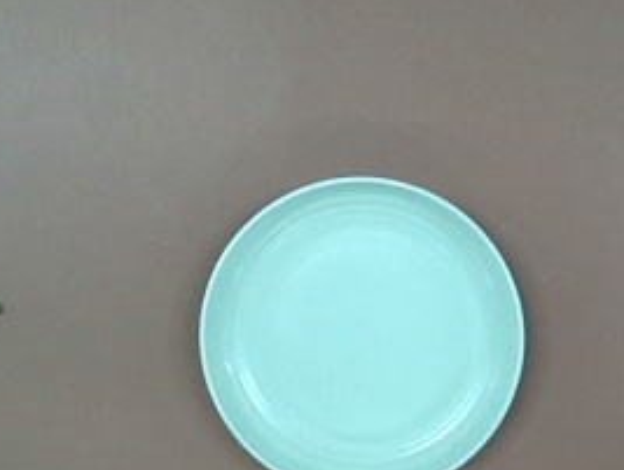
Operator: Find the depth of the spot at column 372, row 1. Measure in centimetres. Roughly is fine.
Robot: approx. 57 centimetres
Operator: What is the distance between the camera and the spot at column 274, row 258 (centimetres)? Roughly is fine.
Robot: approx. 57 centimetres
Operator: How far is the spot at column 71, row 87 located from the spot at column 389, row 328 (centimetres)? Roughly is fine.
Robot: approx. 25 centimetres
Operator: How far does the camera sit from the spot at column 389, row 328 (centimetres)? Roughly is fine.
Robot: approx. 57 centimetres
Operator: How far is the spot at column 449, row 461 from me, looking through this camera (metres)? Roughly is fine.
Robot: approx. 0.55 metres
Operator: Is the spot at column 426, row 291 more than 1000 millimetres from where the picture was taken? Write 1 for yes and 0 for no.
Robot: 0
